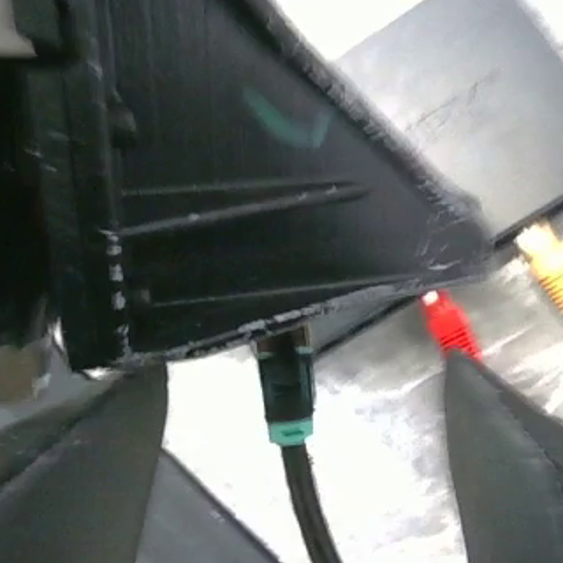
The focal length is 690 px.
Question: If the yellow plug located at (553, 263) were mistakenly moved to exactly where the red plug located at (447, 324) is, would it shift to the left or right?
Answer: Left.

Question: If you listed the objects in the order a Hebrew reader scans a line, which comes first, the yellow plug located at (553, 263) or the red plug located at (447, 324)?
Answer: The yellow plug.

